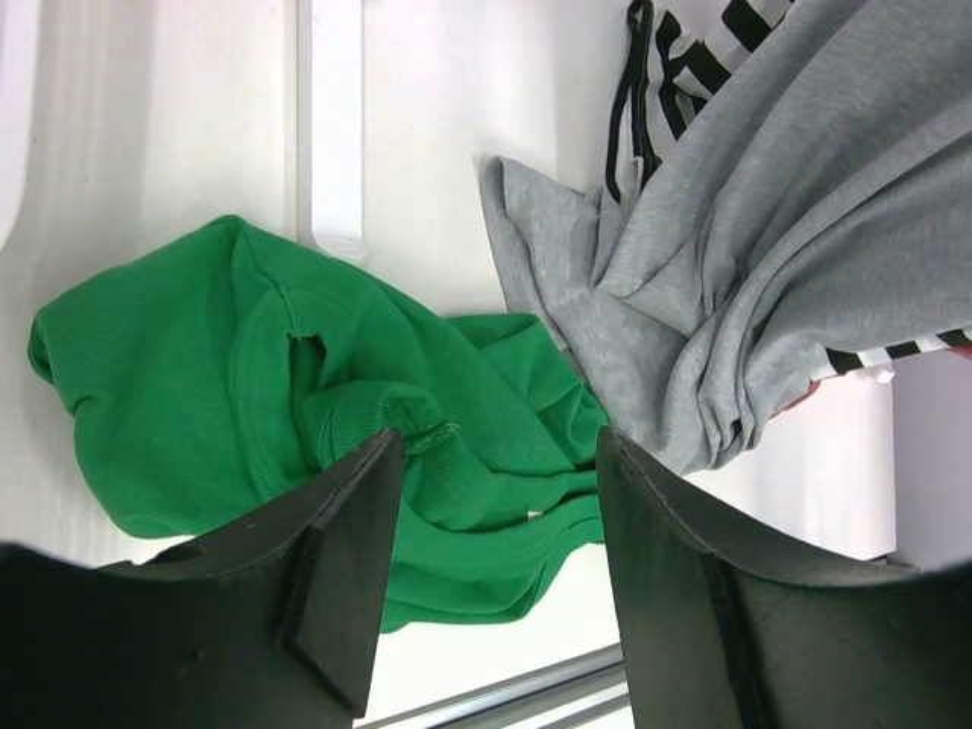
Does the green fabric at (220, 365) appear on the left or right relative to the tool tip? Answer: left
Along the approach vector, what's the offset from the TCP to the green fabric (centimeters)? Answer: 9.2 cm
